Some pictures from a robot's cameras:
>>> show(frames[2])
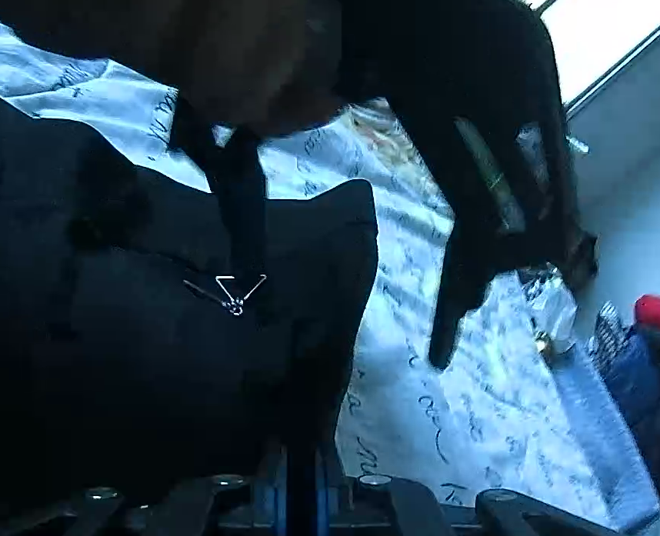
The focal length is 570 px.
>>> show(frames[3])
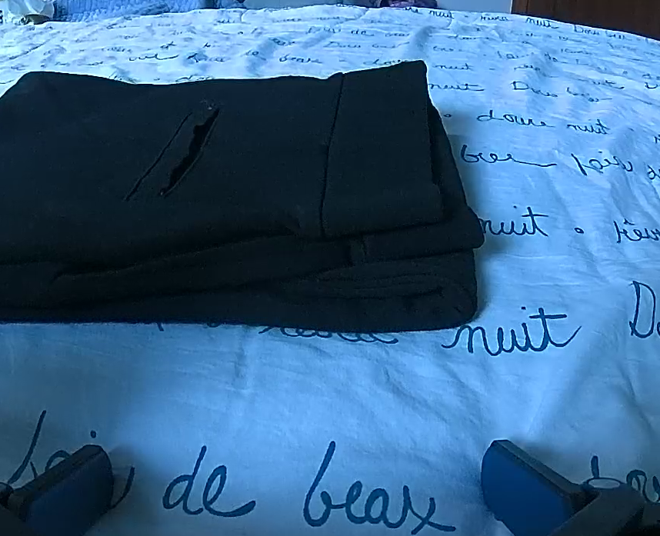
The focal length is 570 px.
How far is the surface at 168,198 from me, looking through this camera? Around 0.207 metres
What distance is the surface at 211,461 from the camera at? Around 0.136 metres
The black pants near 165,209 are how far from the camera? Around 0.196 metres
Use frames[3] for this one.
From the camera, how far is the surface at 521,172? Around 0.253 metres
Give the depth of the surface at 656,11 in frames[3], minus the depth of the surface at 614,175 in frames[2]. -0.912 metres
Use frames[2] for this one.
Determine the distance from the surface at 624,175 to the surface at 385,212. Around 2.923 metres
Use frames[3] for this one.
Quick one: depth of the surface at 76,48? Around 0.529 metres
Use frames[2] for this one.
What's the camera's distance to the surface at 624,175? Around 2.928 metres
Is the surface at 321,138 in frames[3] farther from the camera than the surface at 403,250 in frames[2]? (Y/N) N
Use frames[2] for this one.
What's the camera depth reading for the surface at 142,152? Around 0.295 metres
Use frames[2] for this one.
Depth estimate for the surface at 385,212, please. Around 0.530 metres
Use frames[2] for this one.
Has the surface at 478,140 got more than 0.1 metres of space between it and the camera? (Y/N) Y
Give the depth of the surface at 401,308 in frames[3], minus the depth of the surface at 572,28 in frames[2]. -2.309 metres
